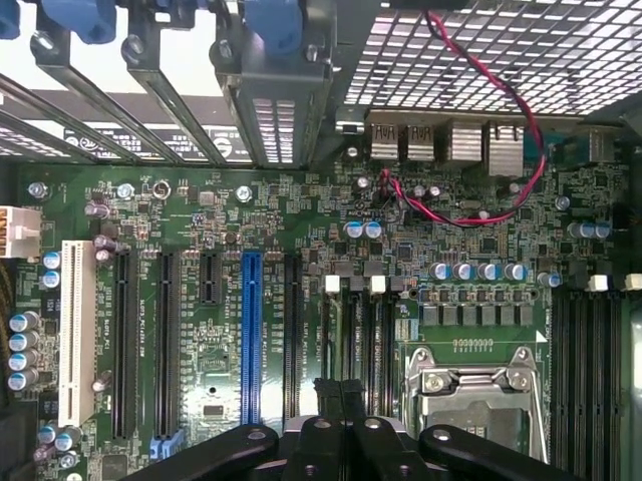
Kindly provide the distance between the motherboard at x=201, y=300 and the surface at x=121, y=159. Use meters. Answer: 0.079 m.
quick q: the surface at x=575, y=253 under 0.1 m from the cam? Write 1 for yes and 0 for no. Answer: 0
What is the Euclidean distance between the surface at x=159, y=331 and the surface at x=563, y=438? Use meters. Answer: 0.222 m.
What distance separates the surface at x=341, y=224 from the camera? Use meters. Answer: 0.207 m.
